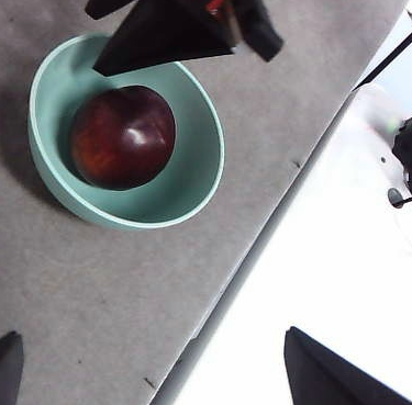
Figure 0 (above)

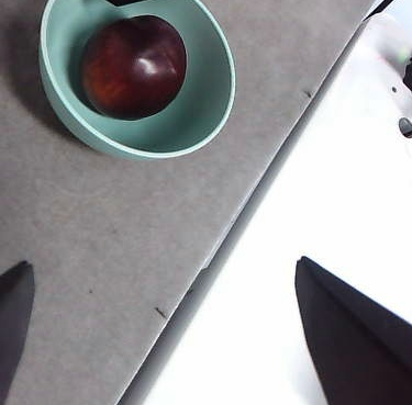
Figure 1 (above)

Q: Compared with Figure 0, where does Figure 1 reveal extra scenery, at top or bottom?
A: bottom
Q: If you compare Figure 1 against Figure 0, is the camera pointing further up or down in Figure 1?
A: down
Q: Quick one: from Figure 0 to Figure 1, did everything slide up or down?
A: up
